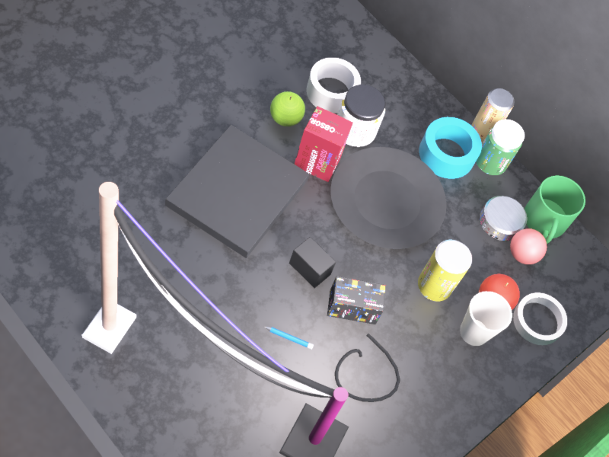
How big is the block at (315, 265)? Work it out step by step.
Real size ≈ 7.4 cm
Edges: (297, 247), (326, 277)
Apparent size = √((326 − 297)² + (277 − 247)²) = 42 px
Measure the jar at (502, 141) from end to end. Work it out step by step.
Real size ≈ 11.5 cm
Edges: (484, 171), (515, 122)
Apparent size = √((515 − 484)² + (171 − 122)²) = 58 px
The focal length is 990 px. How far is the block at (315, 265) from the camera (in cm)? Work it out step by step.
Depth = focal length × real size ÷ apparent size = 990 × 7.4 ÷ 42 = 174.4 cm
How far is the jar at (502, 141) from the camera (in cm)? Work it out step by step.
Depth = focal length × real size ÷ apparent size = 990 × 11.5 ÷ 58 = 196.3 cm
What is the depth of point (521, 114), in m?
2.212
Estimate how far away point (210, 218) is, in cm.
177.0
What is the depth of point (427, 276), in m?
1.749
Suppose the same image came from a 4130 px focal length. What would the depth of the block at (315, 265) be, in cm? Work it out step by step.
Depth = focal length × real size ÷ apparent size = 4130 × 7.4 ÷ 42 = 727.7 cm
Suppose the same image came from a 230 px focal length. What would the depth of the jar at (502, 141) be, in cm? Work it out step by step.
Depth = focal length × real size ÷ apparent size = 230 × 11.5 ÷ 58 = 45.6 cm
